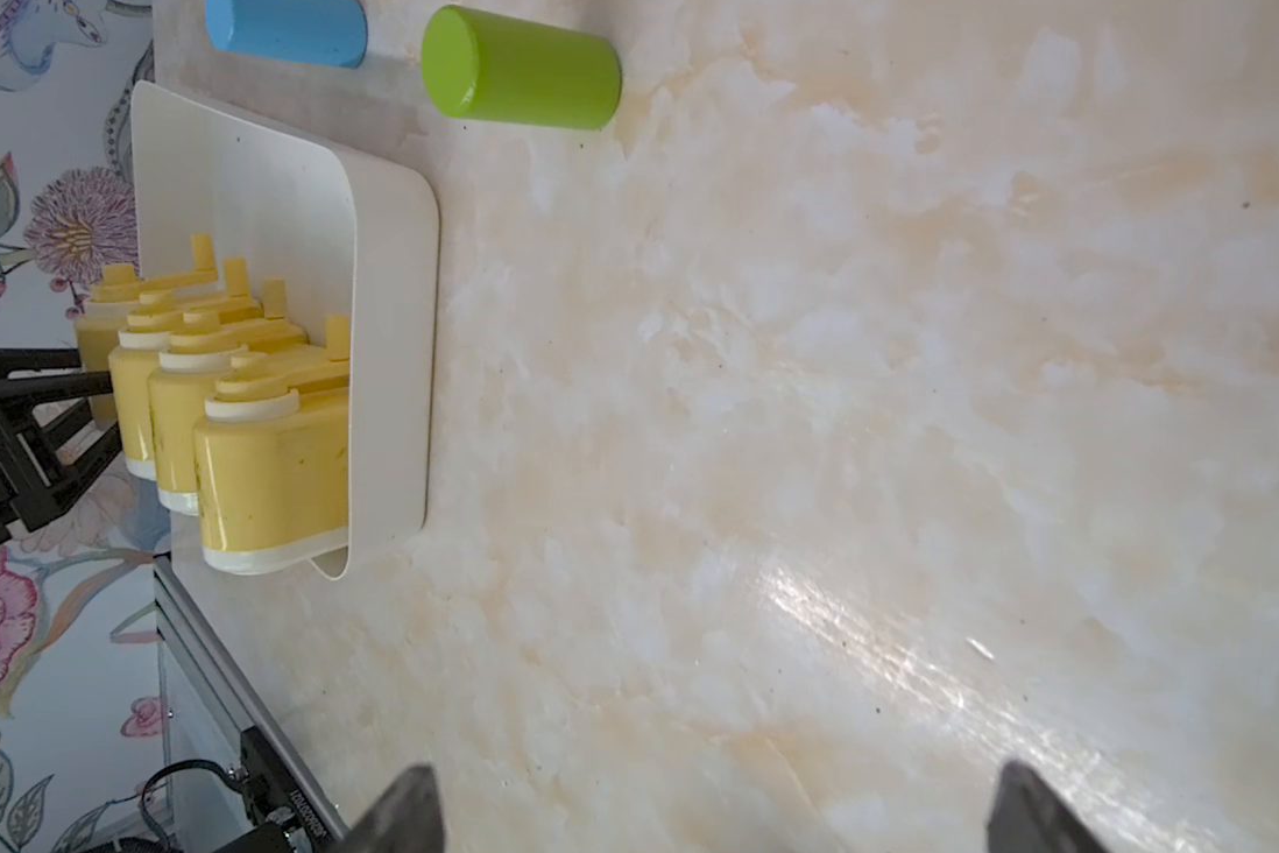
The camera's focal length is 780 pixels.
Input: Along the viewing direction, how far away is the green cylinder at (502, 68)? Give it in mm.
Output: 227 mm
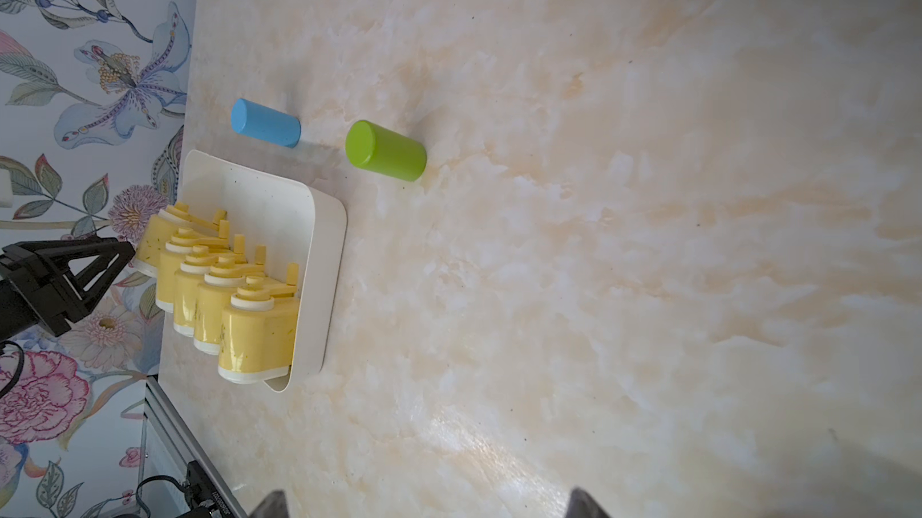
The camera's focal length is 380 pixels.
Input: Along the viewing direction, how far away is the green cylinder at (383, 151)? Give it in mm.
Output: 260 mm
